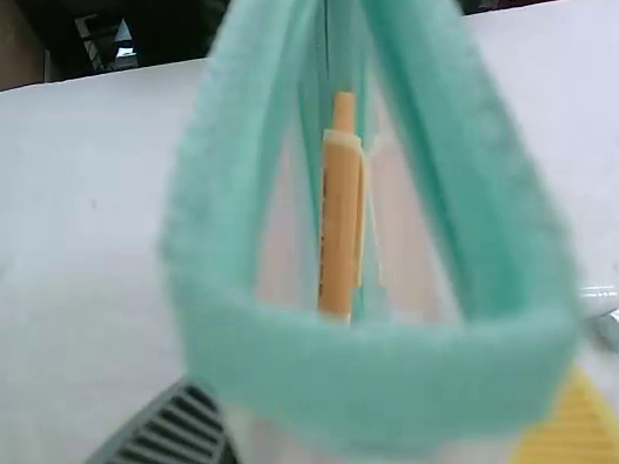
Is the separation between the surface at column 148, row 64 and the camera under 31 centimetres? No
